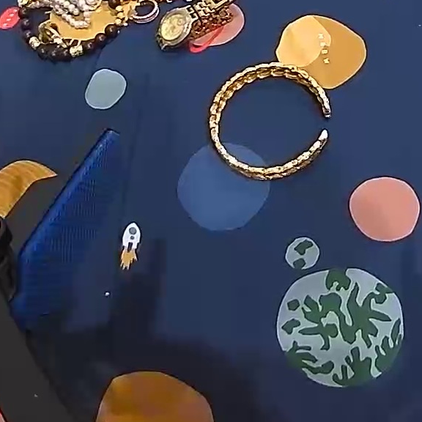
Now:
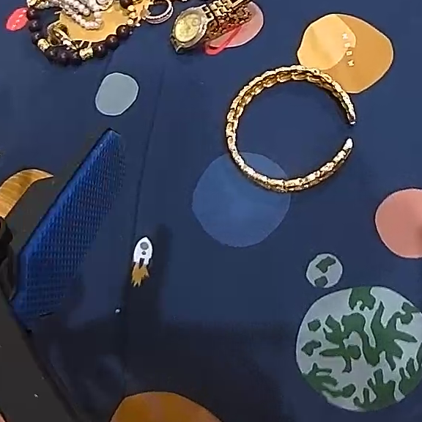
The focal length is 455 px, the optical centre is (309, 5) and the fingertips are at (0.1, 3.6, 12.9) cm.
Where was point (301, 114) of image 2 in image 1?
[279, 108]
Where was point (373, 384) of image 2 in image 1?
[350, 361]
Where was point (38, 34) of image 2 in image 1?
[29, 32]
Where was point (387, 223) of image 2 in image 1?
[361, 209]
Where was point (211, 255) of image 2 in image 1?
[196, 239]
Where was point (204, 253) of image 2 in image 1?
[189, 237]
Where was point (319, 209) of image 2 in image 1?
[296, 196]
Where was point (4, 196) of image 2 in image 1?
out of view
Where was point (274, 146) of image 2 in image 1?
[254, 136]
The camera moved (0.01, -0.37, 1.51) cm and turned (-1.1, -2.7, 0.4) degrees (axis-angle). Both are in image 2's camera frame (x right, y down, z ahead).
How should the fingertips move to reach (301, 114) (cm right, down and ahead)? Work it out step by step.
Same point in image 1: (279, 108)
Lens distortion: small
With the camera's turn undone = (279, 108) rotated by (1.1, 2.7, -0.4) degrees = (301, 99)
Disparity in y = 99 - 114 = -15 px
Pixels from centre = 99 - 5 = 94 px
Depth = (focal length * move down - pixels from centre * move ahead) / disparity = (455 * (-0.37) - 94 * 1.51) / (-15) = (-168.35 - 141.94) / (-15) = -310.29 / (-15) = 20.7 cm
Right of the camera = (x - centre x) * depth / focal length = (301 - 309) * 20.7 / 455 = -0.4 cm
Down from the camera = (y - centre y) * depth / focal length = (114 - 5) * 20.7 / 455 = 5.0 cm
Offset = (right, down, depth) - fingertips = (-0.4, 5.0, 20.7) - (0.1, 3.6, 12.9) = (-0.5, 1.4, 7.8) cm
Would the fingertips close on that exact spot? no
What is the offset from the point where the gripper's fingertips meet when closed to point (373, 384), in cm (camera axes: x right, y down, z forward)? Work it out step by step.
Same point in image 1: (350, 361)
Lens distortion: too large to triangulate
Estimated depth ~ 12.3 cm
Right of the camera ~ 2.3 cm
Down from the camera ~ 14.0 cm
Offset = (right, down, depth) - fingertips = (2.3, 14.0, 12.3) - (0.1, 3.6, 12.9) = (2.2, 10.4, -0.6) cm
Would the fingertips close on that exact spot? no
